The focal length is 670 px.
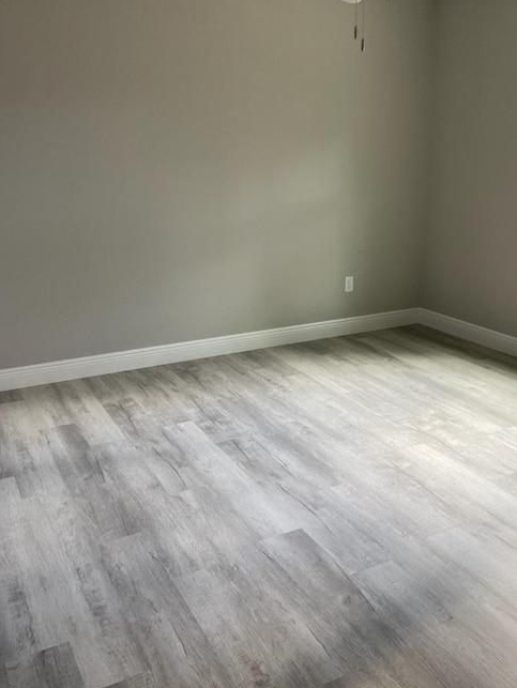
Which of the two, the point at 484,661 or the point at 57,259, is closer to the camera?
the point at 484,661

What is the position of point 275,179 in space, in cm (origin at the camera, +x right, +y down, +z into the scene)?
(12, -112, 456)

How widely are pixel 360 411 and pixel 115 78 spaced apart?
7.87 feet

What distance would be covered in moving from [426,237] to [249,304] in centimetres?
159

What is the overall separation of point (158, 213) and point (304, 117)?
4.01ft

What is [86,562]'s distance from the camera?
7.96 feet

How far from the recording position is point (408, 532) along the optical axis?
8.32 feet

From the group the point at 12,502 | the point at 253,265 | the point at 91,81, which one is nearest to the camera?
the point at 12,502

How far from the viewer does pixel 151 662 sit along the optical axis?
6.39 feet

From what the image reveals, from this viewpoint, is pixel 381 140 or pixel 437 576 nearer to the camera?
pixel 437 576

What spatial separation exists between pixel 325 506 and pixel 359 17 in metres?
3.43

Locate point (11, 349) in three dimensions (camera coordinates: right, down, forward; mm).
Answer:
(-1468, 31, 4073)

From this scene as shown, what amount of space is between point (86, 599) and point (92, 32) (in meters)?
3.09

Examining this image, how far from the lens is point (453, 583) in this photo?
2.23 m

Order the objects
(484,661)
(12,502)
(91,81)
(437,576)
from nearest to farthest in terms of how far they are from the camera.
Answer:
(484,661) < (437,576) < (12,502) < (91,81)

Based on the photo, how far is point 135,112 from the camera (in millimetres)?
4057

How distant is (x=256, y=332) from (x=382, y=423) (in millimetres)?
1499

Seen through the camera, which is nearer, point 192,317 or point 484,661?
point 484,661

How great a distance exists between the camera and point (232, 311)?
4.66 metres

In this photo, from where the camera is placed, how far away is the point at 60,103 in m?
3.86

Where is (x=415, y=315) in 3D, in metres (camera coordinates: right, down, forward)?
(1.27, -0.23, 5.37)

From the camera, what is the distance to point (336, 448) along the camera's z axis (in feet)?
10.6

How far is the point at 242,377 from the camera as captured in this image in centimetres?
425
